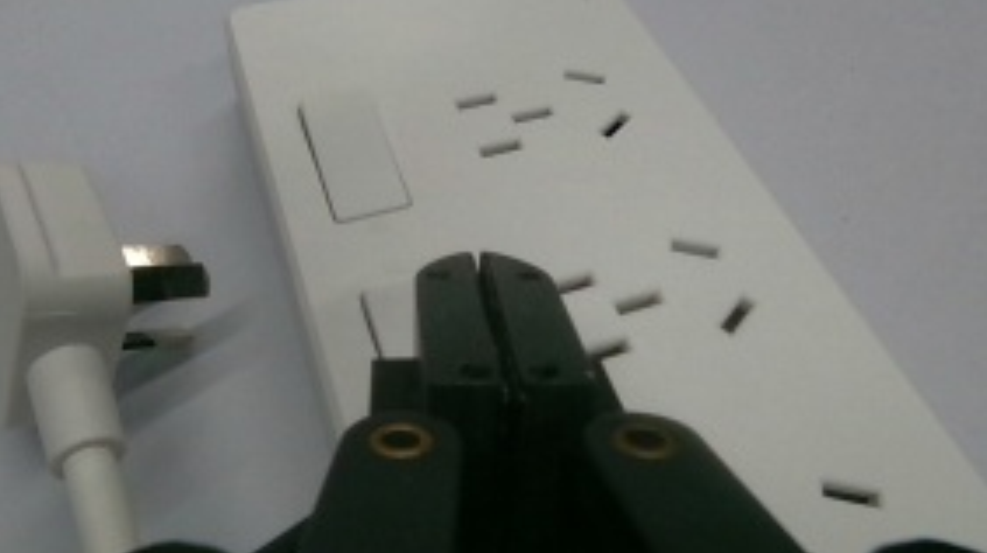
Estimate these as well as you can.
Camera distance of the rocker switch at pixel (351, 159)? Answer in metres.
I'd estimate 0.138 m.
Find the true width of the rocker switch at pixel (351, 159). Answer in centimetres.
I'd say 1.4 cm.
